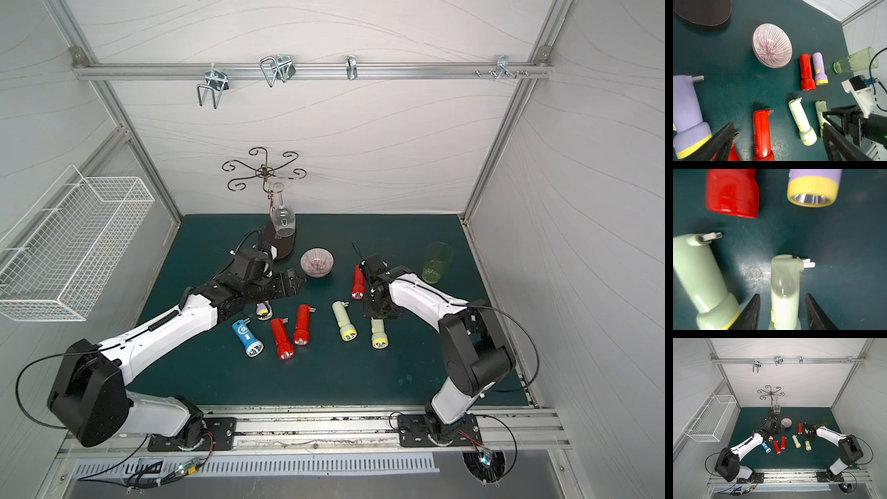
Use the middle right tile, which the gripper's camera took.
Measured from the camera, the plug at (809, 263) is 12 cm away.
Of point (862, 280) and point (687, 177), the shallower in depth is point (687, 177).
Point (847, 250) sits 12 cm from the camera.
The additional distance from the camera to point (762, 323), beyond point (676, 232), is 3 cm.
From the viewpoint of this photo, point (788, 322) is 11 cm away.
